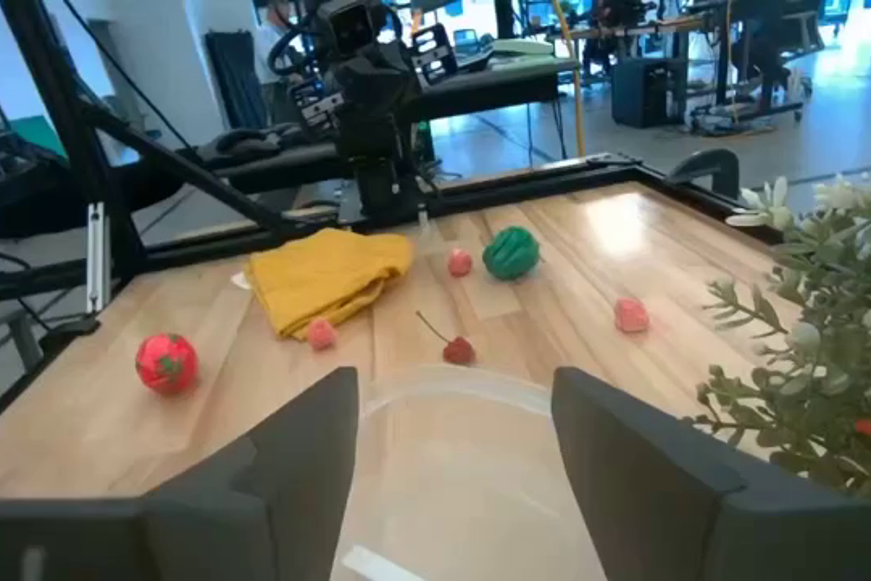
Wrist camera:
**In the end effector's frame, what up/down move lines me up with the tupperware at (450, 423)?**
5.8 in down.

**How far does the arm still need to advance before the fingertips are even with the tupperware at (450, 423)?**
8.0 in.

